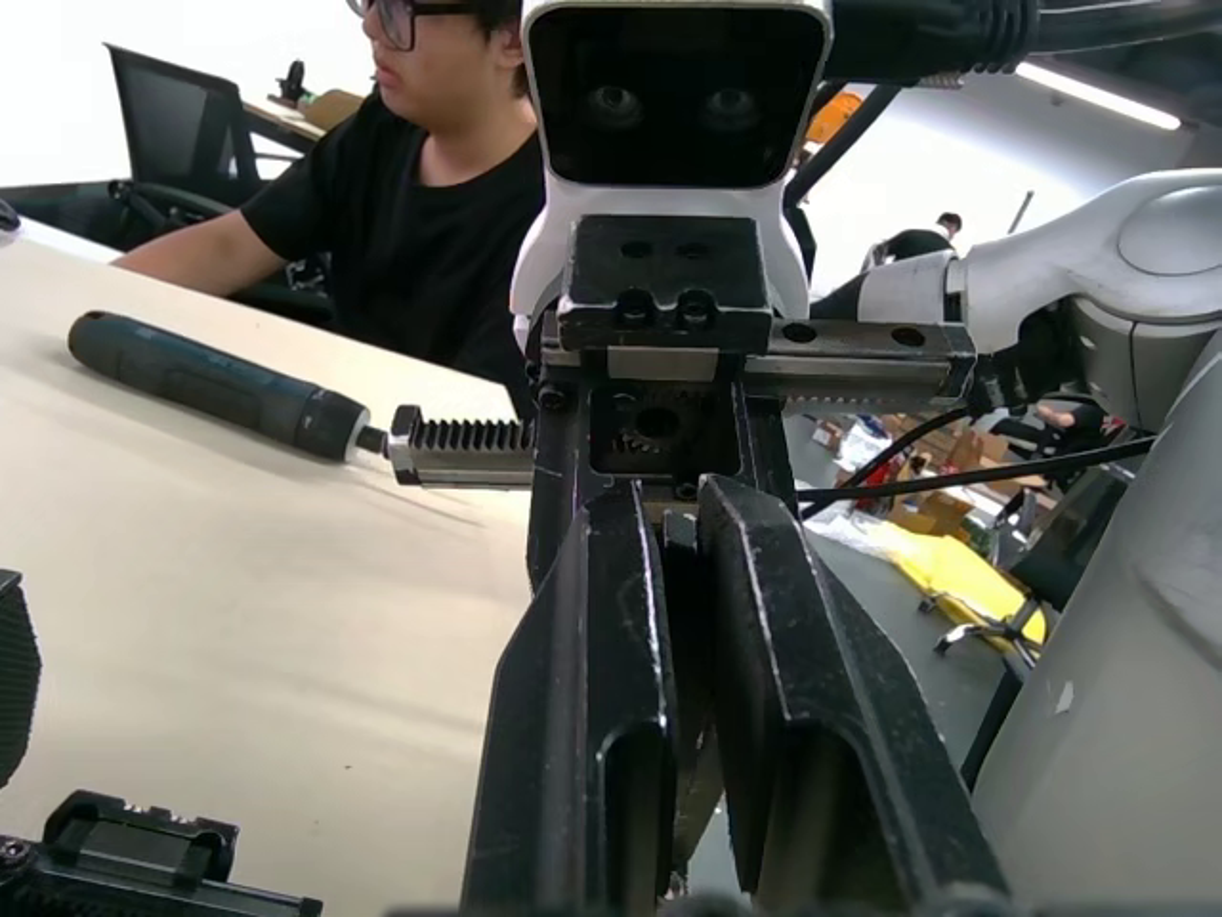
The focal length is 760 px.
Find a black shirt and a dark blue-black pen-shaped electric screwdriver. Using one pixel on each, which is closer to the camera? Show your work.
Black shirt: pixel (411, 213), depth ≈ 88.6 cm
Dark blue-black pen-shaped electric screwdriver: pixel (209, 383), depth ≈ 44.0 cm
Compare the depths: 44.0 < 88.6
Closer: dark blue-black pen-shaped electric screwdriver
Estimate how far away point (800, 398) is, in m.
0.14
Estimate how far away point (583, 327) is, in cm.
12.4
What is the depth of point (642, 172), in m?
0.14
